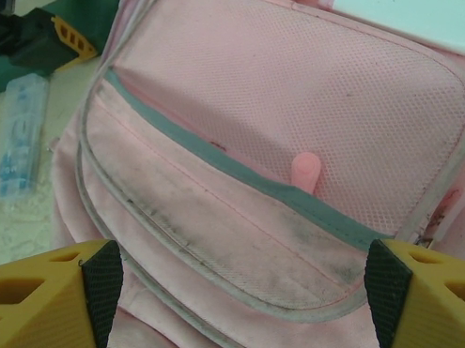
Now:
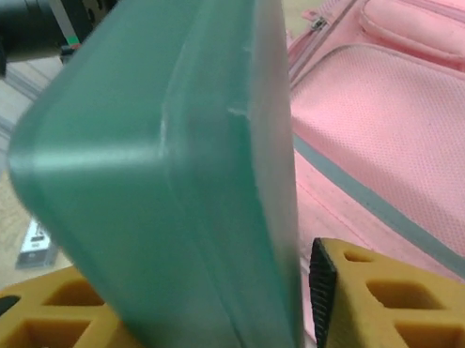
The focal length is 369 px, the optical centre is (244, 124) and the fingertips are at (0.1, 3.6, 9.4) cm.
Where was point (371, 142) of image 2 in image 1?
[203, 82]
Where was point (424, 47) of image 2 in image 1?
out of view
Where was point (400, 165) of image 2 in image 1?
[230, 101]
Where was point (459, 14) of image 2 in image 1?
out of view
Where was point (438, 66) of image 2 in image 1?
out of view
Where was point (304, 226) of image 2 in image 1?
[145, 181]
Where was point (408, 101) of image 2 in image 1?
[234, 35]
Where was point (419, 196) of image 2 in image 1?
[246, 128]
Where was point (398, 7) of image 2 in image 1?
out of view
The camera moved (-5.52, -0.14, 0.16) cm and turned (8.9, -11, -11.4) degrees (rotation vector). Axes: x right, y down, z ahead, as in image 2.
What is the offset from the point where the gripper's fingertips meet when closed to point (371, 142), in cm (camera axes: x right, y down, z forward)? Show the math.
Same point in image 1: (203, 82)
Lens distortion: small
Corrected for the turn = (203, 82) rotated by (-8.9, 11, 11.4) degrees = (277, 139)
Parallax in x = 277 − 371 = -94 px
Pixels from centre = 277 − 244 = 33 px
Depth = (focal length × move right − pixels from centre × move ahead) ÷ parallax = (369 × (-5.52) − 33 × 0.16) ÷ (-94) = (-2036.88 − 5.28) ÷ (-94) = -2042.16 ÷ (-94) = 21.7 cm
Right of the camera = (x − centre x) × depth ÷ focal length = (371 − 244) × 21.7 ÷ 369 = 7.5 cm
Down from the camera = (y − centre y) × depth ÷ focal length = (142 − 124) × 21.7 ÷ 369 = 1.1 cm
From the fingertips = (right, down, depth) − fingertips = (7.5, 1.1, 21.7) − (0.1, 3.6, 9.4) = (7.4, -2.5, 12.3) cm
Between the fingers? no
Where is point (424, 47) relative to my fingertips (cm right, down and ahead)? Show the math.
Same point in image 1: out of view, so can't triangulate
Depth ≈ 23.7 cm
Right of the camera = (x − centre x) × depth ÷ focal length = (424 − 244) × 23.7 ÷ 369 = 11.6 cm
Down from the camera = (y − centre y) × depth ÷ focal length = (47 − 124) × 23.7 ÷ 369 = -4.9 cm
From the fingertips = (right, down, depth) − fingertips = (11.6, -4.9, 23.7) − (0.1, 3.6, 9.4) = (11.5, -8.5, 14.3) cm
Between the fingers? no
